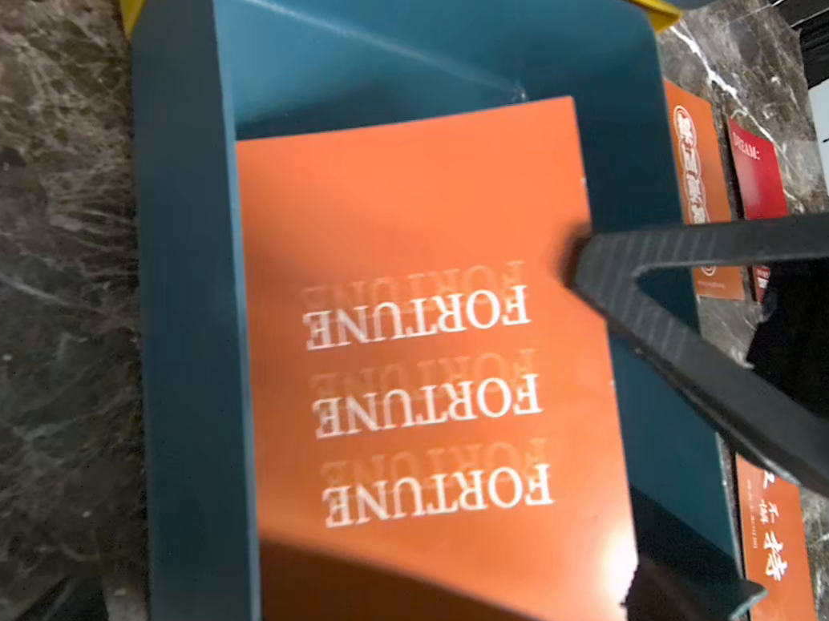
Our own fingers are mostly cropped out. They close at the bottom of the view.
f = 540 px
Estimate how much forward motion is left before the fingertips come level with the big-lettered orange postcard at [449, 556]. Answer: Roughly 2.4 centimeters ahead of the tips.
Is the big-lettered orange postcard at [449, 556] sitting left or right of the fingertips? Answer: The big-lettered orange postcard at [449, 556]? right.
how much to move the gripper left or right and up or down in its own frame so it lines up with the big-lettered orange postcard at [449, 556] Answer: Go 2.1 centimeters right and 2.1 centimeters down.
